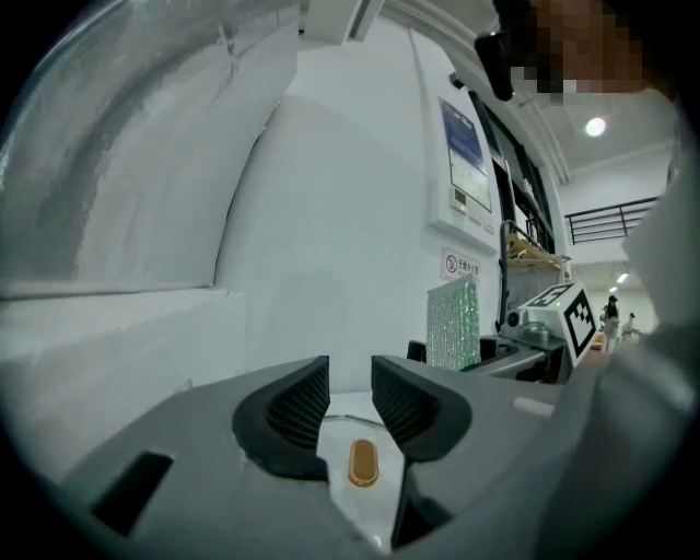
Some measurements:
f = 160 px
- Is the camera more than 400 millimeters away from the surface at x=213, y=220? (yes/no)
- no
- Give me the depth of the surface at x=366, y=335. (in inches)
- The depth is 17.3 inches.
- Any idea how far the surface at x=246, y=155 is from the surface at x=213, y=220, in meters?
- That's roughly 0.176 meters.
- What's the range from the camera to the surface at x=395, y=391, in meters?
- Somewhere near 0.082 meters.
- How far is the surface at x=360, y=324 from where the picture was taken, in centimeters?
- Roughly 43.5 centimeters.
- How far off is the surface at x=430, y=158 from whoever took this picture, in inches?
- It's about 21.8 inches away.
